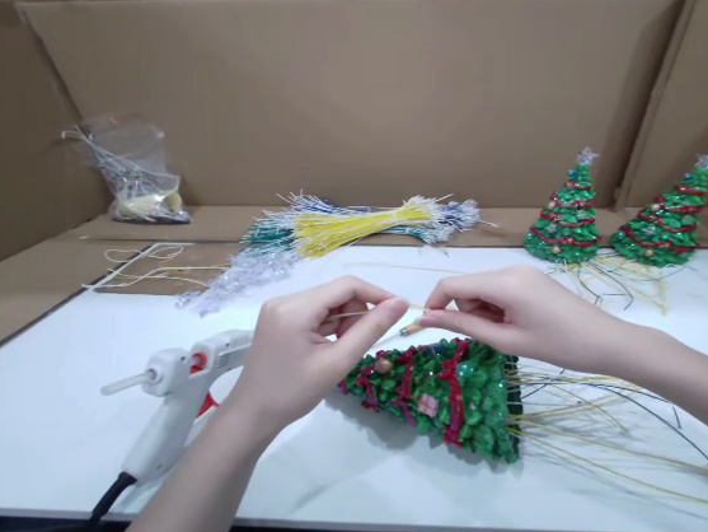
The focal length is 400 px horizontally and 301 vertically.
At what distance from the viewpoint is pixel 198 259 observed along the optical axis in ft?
1.96

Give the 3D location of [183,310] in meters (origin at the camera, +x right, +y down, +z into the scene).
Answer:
(-0.192, 0.064, 0.494)

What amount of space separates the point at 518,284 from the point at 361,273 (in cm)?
34.7

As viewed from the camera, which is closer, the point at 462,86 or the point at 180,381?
the point at 180,381

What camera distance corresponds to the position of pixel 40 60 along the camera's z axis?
1.972 feet

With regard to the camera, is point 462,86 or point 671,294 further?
point 462,86

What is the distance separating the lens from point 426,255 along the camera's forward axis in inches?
22.60

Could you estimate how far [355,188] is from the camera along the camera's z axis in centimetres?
71.5

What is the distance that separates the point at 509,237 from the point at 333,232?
0.27 m

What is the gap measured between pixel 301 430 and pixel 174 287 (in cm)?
29.7

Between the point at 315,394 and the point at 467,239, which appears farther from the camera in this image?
the point at 467,239

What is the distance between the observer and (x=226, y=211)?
0.77m

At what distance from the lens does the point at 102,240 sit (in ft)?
2.21

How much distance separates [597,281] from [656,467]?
0.882 feet

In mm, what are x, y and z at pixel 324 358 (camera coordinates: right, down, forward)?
(-15, 64, 229)

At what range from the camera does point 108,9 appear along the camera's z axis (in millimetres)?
564

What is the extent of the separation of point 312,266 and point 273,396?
0.35m

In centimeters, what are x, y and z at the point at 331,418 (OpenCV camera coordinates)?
(-1.5, 15.7, 34.8)

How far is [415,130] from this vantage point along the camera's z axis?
62.1cm

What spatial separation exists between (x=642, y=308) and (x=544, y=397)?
20.8 centimetres

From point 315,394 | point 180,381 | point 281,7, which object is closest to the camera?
point 315,394

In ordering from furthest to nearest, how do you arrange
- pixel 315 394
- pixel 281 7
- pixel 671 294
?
pixel 281 7
pixel 671 294
pixel 315 394

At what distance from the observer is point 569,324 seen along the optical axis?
0.21 metres
